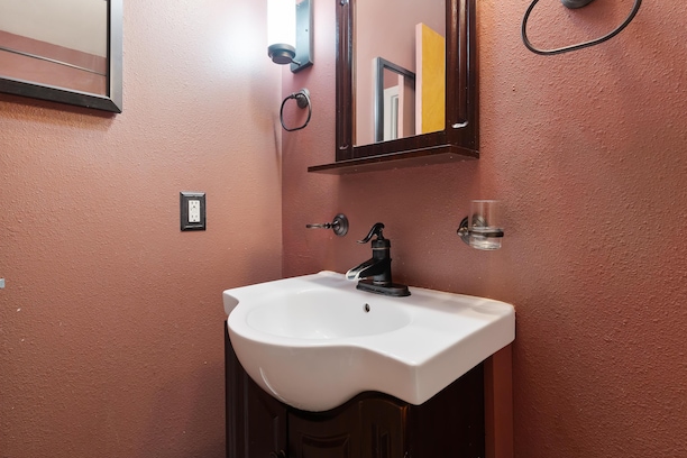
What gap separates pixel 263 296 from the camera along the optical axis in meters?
0.88

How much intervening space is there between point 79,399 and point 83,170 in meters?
0.59

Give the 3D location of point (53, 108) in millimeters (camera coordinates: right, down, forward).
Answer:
(-713, -296, 838)

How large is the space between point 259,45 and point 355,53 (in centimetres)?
41

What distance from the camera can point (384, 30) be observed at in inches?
38.5

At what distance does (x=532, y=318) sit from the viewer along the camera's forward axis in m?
0.74

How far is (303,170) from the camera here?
4.03 ft

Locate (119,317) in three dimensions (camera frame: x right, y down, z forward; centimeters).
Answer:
(-62, 24, 95)

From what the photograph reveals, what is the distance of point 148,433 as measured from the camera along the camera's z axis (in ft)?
3.28

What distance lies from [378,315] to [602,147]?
57cm

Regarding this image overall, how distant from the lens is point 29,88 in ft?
2.60

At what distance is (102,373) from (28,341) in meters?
0.19

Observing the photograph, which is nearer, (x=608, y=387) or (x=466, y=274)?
(x=608, y=387)

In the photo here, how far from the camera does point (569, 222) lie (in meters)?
0.69

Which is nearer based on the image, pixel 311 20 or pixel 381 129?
pixel 381 129

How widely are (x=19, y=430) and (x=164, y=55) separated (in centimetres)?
103

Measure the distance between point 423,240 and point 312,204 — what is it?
45 centimetres

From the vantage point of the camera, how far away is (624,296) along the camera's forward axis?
637 mm

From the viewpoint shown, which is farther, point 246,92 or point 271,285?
point 246,92

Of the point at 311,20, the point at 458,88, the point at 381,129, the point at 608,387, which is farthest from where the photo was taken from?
the point at 311,20

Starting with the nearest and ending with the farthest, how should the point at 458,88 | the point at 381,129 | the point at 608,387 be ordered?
the point at 608,387, the point at 458,88, the point at 381,129

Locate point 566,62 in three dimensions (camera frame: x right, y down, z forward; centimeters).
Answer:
(45, -34, 70)

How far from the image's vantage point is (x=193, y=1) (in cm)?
106
